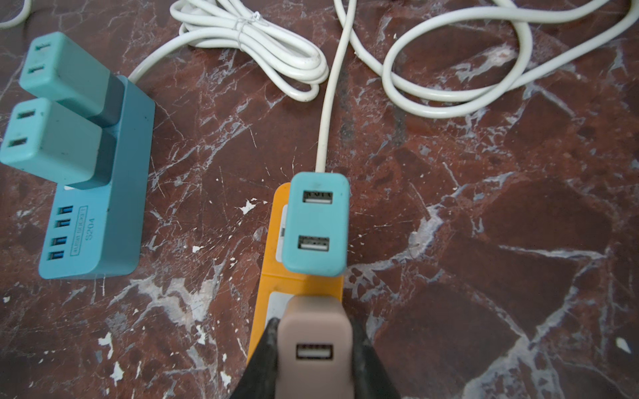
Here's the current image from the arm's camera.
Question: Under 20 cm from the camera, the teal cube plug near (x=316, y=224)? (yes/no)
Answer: Yes.

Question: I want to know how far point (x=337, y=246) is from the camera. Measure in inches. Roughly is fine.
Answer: 3

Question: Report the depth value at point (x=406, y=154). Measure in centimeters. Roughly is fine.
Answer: 18

